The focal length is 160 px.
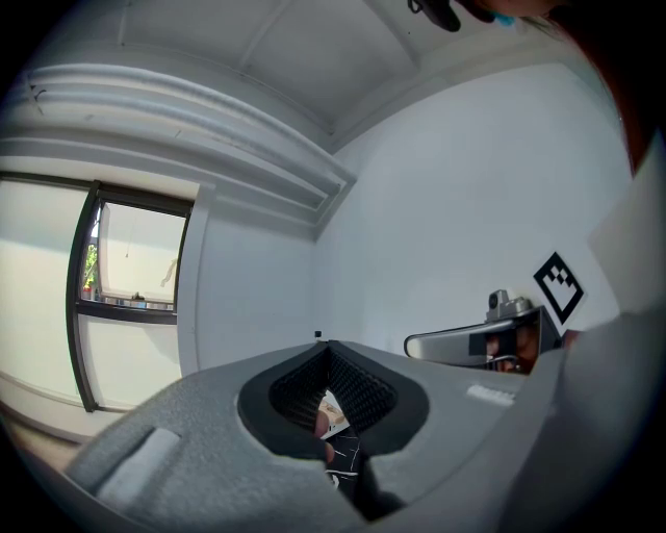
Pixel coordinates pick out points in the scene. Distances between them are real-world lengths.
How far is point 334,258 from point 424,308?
29.91 inches

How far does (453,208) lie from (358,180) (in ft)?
2.517

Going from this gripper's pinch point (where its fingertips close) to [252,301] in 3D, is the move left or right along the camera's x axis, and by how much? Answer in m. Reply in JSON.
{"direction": "left", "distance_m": 0.571}

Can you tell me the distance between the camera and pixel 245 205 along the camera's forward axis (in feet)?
3.488

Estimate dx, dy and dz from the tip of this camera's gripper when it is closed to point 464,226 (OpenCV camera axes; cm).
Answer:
(65.6, -24.6, 53.0)

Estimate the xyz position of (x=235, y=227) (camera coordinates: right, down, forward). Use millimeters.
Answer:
(-686, -266, 1005)

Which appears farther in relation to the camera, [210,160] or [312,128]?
[312,128]

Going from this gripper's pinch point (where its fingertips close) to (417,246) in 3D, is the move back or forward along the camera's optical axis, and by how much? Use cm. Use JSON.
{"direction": "forward", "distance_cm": 70.4}

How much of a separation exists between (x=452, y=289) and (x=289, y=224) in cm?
125.8

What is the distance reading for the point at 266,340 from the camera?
3.441ft

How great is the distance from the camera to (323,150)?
3.061 feet

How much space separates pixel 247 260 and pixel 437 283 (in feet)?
3.926

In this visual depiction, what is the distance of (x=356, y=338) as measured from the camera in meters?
1.023

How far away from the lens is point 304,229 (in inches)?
55.94

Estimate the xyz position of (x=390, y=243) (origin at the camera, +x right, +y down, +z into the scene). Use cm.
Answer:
(36.4, -13.5, 93.6)

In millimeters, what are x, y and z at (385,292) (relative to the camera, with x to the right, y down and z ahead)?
(326, 167, 921)

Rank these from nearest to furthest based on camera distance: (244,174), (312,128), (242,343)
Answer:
(242,343)
(244,174)
(312,128)

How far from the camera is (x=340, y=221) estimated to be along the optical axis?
1.276 metres

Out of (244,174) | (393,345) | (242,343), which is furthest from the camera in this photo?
(244,174)

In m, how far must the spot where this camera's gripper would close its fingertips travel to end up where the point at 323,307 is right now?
1.232

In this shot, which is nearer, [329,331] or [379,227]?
[379,227]

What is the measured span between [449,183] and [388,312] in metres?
0.825

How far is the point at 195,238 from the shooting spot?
78.7 cm

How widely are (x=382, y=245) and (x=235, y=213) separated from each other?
105.2 centimetres

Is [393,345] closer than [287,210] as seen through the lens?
Yes

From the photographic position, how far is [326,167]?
1.043 meters

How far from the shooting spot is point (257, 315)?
103.7cm
